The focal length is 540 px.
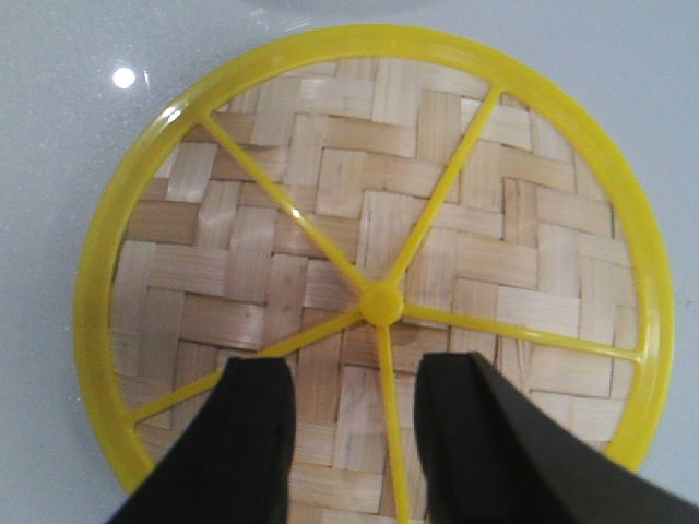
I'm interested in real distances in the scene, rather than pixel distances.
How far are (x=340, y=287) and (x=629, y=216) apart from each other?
0.366 feet

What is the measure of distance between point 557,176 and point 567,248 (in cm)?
2.7

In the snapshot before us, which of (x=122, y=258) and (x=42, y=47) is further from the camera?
(x=42, y=47)

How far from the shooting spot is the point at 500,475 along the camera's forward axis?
79mm

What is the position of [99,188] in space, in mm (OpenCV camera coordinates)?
(-99, -25, 218)

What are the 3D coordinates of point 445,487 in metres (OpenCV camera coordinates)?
(0.015, 0.037, 0.084)

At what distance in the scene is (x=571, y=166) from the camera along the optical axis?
0.199 metres

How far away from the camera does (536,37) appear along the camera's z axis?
0.230 meters

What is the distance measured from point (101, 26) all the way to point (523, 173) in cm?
18.1

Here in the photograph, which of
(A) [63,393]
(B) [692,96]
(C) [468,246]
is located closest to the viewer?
(C) [468,246]

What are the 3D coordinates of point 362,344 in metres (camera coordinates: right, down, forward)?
(0.005, 0.031, 0.175)

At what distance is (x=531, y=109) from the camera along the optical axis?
0.202 m

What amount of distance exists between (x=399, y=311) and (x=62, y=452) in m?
0.142

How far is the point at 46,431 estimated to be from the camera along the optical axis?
0.207 m

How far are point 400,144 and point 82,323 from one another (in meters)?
0.130

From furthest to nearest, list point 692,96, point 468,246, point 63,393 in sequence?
point 692,96
point 63,393
point 468,246

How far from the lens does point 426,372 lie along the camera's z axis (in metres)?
0.106

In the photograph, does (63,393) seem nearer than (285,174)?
No

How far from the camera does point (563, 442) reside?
0.257 ft

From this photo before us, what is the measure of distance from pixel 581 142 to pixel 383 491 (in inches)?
5.65

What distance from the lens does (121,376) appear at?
189mm

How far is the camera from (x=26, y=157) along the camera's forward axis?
0.720 feet

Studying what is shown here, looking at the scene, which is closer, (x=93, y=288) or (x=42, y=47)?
(x=93, y=288)
